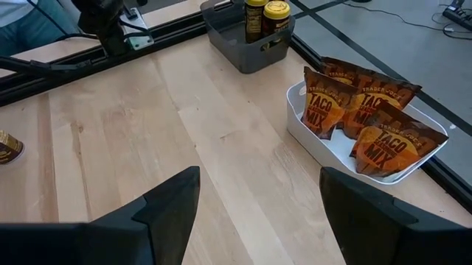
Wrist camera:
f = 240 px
The grey bin at column 249, row 58: nearer than 70 cm to the end effector's fingertips? Return a boolean. Answer: True
How far in front of the tool tip does the orange-brown foil packet at column 380, row 87 sit along the gripper's pointing direction, ignoring sideways offset? Roughly is fine. Answer: 23 cm.
How far from the camera would you say the carried packet at column 397, row 140 is? Roughly is fine. Answer: 30 cm.
